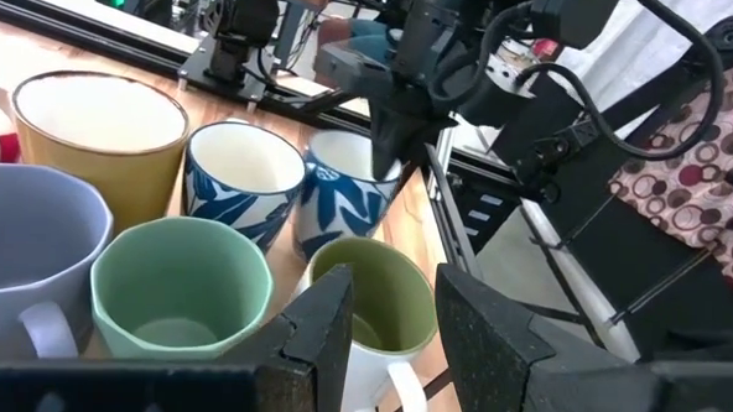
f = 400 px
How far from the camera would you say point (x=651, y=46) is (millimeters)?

about 2333 mm

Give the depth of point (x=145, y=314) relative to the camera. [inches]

about 11 in

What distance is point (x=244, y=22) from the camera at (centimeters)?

about 57 cm

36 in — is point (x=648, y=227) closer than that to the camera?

nope

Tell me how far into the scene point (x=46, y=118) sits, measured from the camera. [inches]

about 9 in

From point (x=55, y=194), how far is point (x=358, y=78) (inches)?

about 8 in

